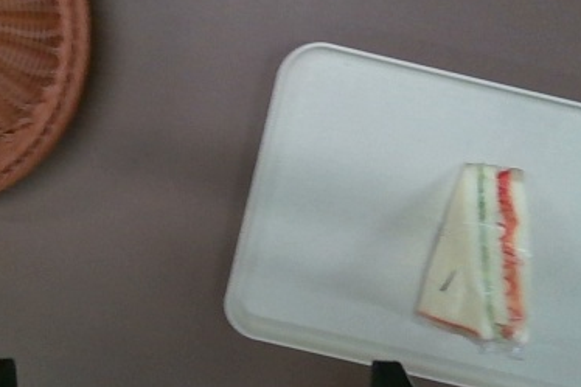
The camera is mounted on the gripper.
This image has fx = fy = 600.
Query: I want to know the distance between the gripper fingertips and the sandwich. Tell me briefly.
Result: It measures 38.6 cm.
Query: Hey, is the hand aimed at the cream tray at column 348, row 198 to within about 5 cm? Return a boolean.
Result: False
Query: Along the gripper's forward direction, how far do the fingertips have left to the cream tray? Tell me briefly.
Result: 35.0 cm.
